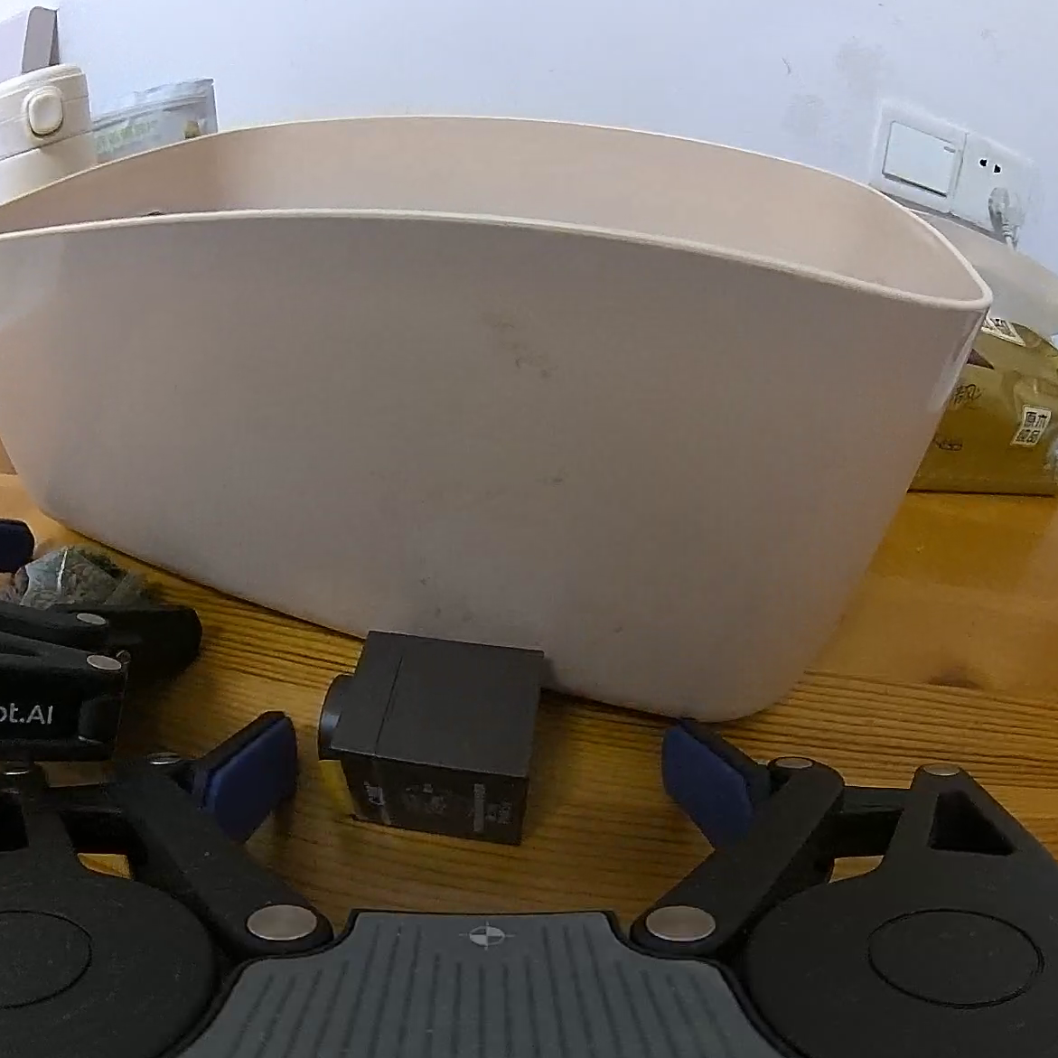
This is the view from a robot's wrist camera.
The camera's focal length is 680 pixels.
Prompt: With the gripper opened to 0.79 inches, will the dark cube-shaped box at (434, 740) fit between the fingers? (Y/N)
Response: N

